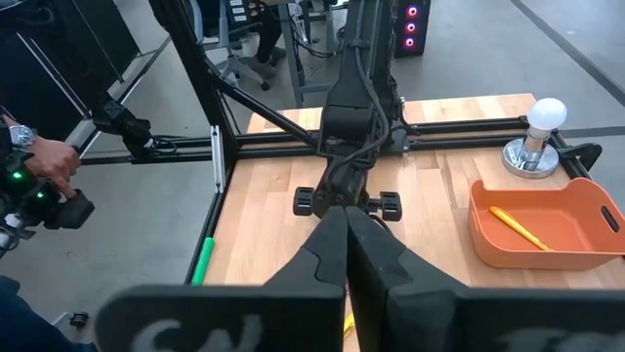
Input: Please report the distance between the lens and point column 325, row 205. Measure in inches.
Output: 16.6 in
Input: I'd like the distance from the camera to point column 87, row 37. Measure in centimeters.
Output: 251.5 cm
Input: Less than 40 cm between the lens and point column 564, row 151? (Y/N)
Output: N
